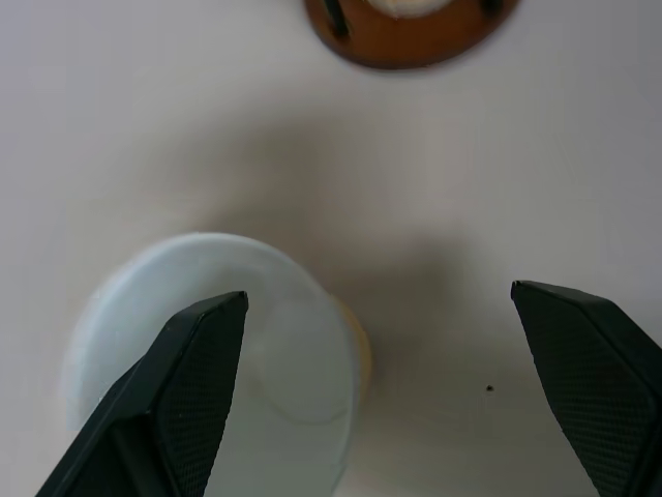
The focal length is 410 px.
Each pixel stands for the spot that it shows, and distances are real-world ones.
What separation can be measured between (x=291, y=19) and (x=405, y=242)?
12.2cm

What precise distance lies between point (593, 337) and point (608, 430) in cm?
1.6

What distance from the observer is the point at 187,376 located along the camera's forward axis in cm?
6.8

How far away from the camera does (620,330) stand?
6.8 centimetres

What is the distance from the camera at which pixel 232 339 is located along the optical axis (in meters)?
0.092

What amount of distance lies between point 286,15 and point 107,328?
0.541 ft

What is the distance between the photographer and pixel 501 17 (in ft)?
0.562

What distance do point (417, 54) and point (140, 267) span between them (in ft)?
0.473

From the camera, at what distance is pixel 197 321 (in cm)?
7.5

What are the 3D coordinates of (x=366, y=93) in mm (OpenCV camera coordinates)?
(16, -70, 181)

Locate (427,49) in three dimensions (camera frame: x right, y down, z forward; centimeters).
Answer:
(4.2, -8.8, 17.7)

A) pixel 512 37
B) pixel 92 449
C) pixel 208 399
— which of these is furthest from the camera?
pixel 512 37

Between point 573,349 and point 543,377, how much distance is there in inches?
0.60

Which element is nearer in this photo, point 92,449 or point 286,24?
point 92,449

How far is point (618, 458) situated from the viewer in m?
0.066

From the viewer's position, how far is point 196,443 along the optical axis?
0.228 feet

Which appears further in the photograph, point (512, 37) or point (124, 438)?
point (512, 37)

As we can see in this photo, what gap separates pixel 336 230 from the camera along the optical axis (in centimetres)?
17.7

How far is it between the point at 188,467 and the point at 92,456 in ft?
0.056

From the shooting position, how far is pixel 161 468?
0.061 metres

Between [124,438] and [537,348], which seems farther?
[537,348]

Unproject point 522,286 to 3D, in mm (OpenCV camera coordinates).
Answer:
(47, 9, 99)

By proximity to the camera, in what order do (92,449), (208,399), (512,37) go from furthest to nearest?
(512,37) → (208,399) → (92,449)
